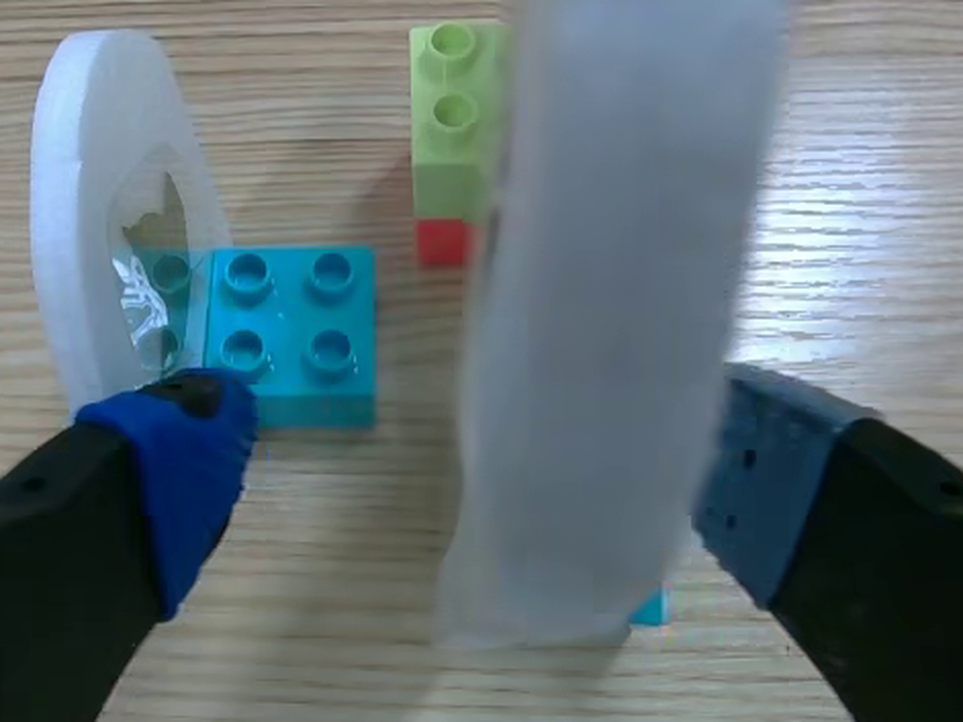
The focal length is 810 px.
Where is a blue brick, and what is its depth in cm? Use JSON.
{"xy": [289, 322], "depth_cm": 15.1}
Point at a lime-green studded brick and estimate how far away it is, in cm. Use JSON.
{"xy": [459, 56], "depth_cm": 14.3}
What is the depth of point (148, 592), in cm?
10.7
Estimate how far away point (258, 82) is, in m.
0.20
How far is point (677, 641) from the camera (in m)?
0.15
